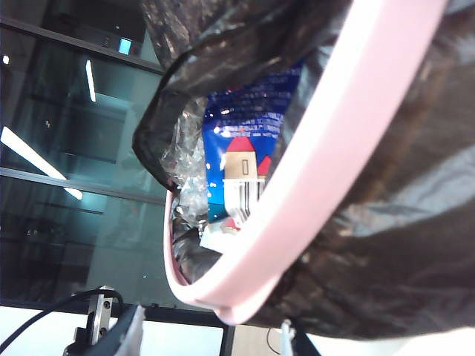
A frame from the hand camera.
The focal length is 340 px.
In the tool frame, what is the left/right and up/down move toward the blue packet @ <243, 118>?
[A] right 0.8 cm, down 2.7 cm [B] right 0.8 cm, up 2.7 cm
[B] right 0.8 cm, up 2.7 cm

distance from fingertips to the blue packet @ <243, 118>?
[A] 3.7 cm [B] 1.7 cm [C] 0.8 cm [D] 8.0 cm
[D] 8.0 cm

